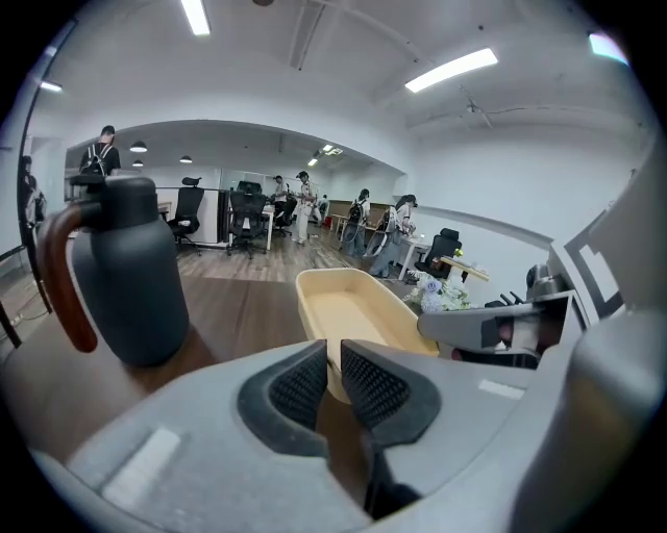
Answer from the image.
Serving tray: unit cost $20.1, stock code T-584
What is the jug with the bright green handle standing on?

The jug's handle is brown, not green; it's on a brown table.

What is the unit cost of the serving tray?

$20.1

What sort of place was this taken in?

It was taken in an indoor office-like room with desks, swivel chairs and several people.

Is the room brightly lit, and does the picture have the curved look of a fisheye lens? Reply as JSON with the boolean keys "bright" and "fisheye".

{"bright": true, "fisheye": true}

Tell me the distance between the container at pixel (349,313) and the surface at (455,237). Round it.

9 ft

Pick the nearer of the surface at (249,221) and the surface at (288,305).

the surface at (288,305)

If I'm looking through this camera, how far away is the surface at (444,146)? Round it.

7 ft

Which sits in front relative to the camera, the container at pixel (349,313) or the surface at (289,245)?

the container at pixel (349,313)

